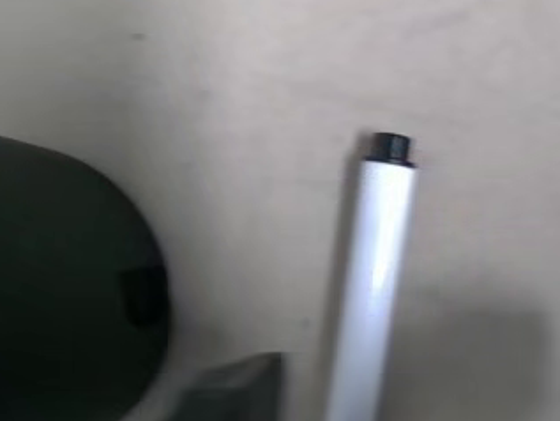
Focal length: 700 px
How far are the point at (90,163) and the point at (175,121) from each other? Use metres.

Roughly 0.019 meters.

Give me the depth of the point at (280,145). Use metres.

0.127 meters.

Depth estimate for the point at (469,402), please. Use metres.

0.120 meters.

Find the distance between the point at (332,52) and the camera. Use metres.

I'd say 0.125 meters.

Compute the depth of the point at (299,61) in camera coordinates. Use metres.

0.127 meters, roughly.

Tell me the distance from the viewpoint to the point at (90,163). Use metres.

Close to 0.138 meters.

